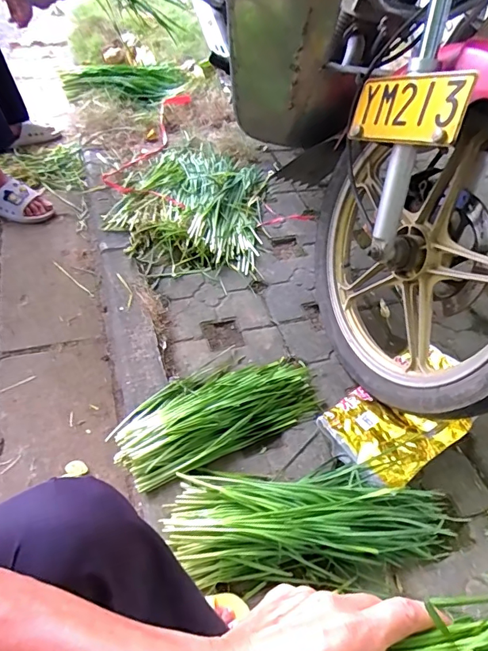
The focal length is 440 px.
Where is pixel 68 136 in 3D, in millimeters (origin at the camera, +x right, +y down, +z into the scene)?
(-576, -621, 1455)

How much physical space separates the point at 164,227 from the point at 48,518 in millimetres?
903

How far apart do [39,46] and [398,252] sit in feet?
6.061

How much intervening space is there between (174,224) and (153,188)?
0.512 ft

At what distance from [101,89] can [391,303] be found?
1.142 metres

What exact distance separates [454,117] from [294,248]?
2.094ft

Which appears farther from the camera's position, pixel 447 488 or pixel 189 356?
pixel 189 356

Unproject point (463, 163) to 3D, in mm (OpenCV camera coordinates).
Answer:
(347, -255, 699)

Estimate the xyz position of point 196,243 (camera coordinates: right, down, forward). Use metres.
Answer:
(-0.119, -0.203, 1.105)

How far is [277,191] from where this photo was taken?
1317 mm

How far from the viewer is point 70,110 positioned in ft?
5.100

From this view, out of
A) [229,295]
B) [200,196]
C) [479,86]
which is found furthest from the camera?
[200,196]

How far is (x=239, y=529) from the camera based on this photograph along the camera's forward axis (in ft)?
2.173

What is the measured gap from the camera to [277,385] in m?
0.864

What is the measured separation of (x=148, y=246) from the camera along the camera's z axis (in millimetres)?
1103

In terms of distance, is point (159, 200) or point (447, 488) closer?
point (447, 488)

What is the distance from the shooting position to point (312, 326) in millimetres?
1030

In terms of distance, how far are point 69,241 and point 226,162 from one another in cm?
51.5

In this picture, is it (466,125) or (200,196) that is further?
(200,196)

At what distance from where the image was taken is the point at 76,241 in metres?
1.244

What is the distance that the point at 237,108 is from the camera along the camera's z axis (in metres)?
0.909

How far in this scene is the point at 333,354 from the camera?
3.177ft

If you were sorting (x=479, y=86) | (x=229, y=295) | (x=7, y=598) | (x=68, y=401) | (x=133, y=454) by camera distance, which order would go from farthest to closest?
(x=229, y=295), (x=68, y=401), (x=133, y=454), (x=479, y=86), (x=7, y=598)
